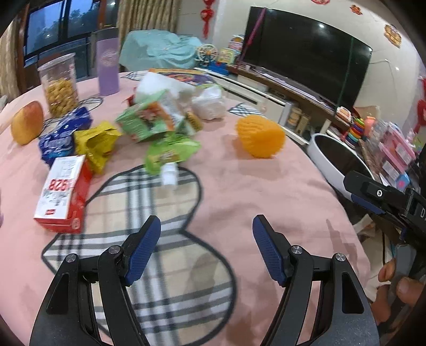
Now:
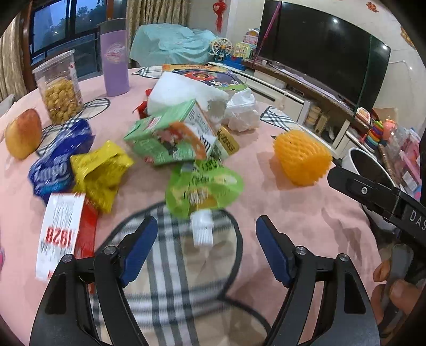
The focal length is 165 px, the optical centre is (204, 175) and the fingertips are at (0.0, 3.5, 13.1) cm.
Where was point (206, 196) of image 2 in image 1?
[172, 154]
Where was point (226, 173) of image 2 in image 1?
[190, 141]
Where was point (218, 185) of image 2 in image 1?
[181, 145]
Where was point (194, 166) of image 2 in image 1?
[165, 136]
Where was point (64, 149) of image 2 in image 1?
[69, 127]
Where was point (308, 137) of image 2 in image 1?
[264, 119]
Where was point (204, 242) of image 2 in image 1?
[169, 183]
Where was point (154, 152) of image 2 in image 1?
[138, 130]
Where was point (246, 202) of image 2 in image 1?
[209, 167]
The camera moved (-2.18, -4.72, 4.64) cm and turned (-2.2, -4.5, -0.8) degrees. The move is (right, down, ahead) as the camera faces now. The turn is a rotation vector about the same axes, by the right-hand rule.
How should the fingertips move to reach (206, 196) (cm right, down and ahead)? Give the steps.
Same point in image 1: (172, 154)
Lens distortion: small
Corrected for the turn = (172, 154) rotated by (2.2, 4.5, 0.8) degrees = (185, 147)
Disparity in y = 147 - 196 = -49 px
Pixels from centre = 147 - 175 = -28 px
Depth = (focal length * move down - pixels from centre * move ahead) / disparity = (165 * (-4.72) - (-28) * 4.64) / (-49) = (-778.8 - (-129.92)) / (-49) = -648.88 / (-49) = 13.2 cm
Right of the camera = (x - centre x) * depth / focal length = (206 - 204) * 13.2 / 165 = 0.2 cm
Down from the camera = (y - centre y) * depth / focal length = (196 - 175) * 13.2 / 165 = 1.7 cm
Offset = (right, down, depth) - fingertips = (0.2, 1.7, 13.2) - (0.0, 3.5, 13.1) = (0.2, -1.8, 0.1) cm
Between the fingers? maybe
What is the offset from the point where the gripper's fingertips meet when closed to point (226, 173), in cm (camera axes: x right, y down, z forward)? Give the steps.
Same point in image 1: (190, 141)
Lens distortion: small
Corrected for the turn = (190, 141) rotated by (2.2, 4.5, 0.8) degrees = (203, 134)
Disparity in y = 134 - 173 = -39 px
Pixels from centre = 134 - 175 = -41 px
Depth = (focal length * move down - pixels from centre * move ahead) / disparity = (165 * (-4.72) - (-41) * 4.64) / (-39) = (-778.8 - (-190.24)) / (-39) = -588.56 / (-39) = 15.1 cm
Right of the camera = (x - centre x) * depth / focal length = (226 - 204) * 15.1 / 165 = 2.0 cm
Down from the camera = (y - centre y) * depth / focal length = (173 - 175) * 15.1 / 165 = -0.2 cm
Offset = (right, down, depth) - fingertips = (2.0, -0.2, 15.1) - (0.0, 3.5, 13.1) = (2.0, -3.7, 2.0) cm
Between the fingers? no
